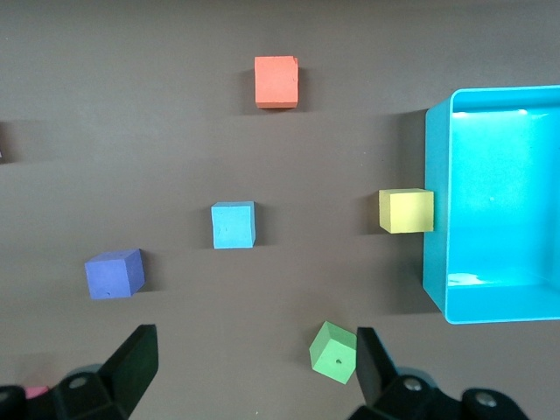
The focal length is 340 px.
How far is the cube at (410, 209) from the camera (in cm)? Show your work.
True span ≈ 7.6 cm
Endpoints: (380, 211), (433, 209)
Span in the image = √((433 - 380)² + (211 - 209)²) = 53 px
Depth = focal length · true span / span in the image = 340 · 7.6 / 53 = 48.8 cm
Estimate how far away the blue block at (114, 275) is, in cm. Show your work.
True span ≈ 7.1 cm
Endpoints: (112, 252), (117, 297)
Span in the image = √((117 - 112)² + (297 - 252)²) = 45 px
Depth = focal length · true span / span in the image = 340 · 7.1 / 45 = 53.6 cm
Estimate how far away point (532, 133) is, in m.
0.528
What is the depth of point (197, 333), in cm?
58.5
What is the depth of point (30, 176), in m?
0.542
